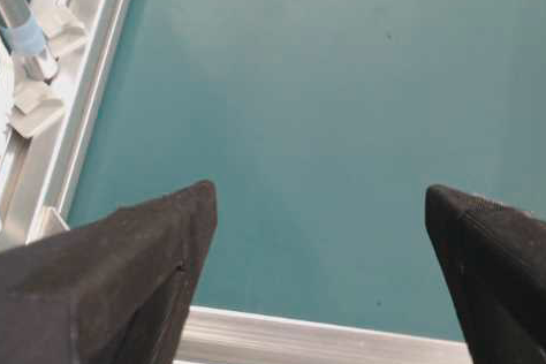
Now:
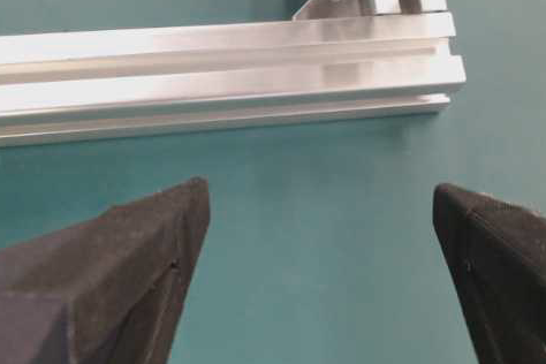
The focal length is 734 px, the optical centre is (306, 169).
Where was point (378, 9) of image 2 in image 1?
out of view
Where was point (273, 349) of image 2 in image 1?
out of view
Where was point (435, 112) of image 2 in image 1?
out of view
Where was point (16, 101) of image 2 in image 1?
out of view
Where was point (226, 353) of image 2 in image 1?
out of view
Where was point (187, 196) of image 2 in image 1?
on the gripper
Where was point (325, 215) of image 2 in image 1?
out of view
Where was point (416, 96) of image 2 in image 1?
out of view
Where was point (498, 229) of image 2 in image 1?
on the gripper
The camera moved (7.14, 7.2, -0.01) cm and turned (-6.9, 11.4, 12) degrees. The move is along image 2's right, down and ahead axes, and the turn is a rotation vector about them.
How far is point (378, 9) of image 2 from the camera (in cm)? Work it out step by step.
In image 1: out of view, so can't triangulate
Estimated depth: about 27.5 cm
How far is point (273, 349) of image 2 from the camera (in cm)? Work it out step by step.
In image 1: out of view, so can't triangulate
Estimated depth: about 25.9 cm
